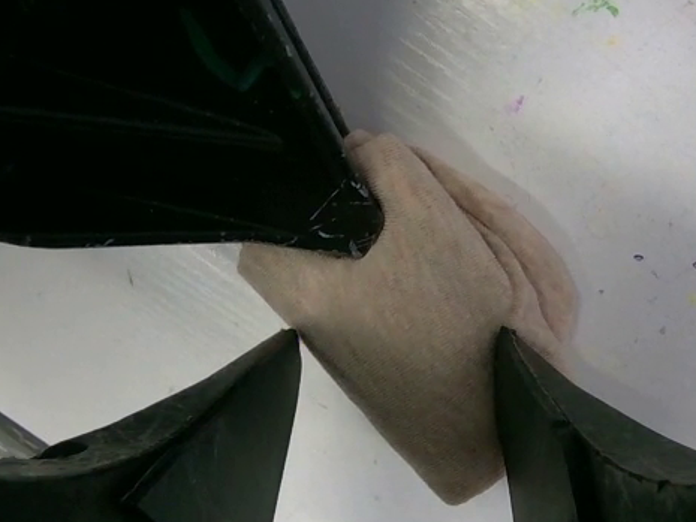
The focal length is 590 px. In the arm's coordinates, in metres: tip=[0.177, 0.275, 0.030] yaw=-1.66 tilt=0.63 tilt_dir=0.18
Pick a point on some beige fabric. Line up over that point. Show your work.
Beige fabric: pixel (401, 322)
Where the gripper would land: (395, 347)
Gap right in the picture ≈ 0.005 m
Gap up in the picture ≈ 0.011 m
Picture right, in the arm's axes = (cos(yaw), sin(yaw)) = (cos(-1.66), sin(-1.66)) = (-0.089, -0.996)
Picture up, in the arm's axes = (-sin(yaw), cos(yaw)) = (0.996, -0.089)
Move = gap right * picture right + gap up * picture up = 0.005 * (-0.089, -0.996) + 0.011 * (0.996, -0.089) = (0.011, -0.006) m
Target = tip + move = (0.177, 0.275) + (0.011, -0.006) = (0.188, 0.269) m
Distance to move = sqrt(0.011^2 + (-0.006)^2) = 0.013 m
Lined up to begin with (within 0.02 m)? 0.013 < 0.02, so yes
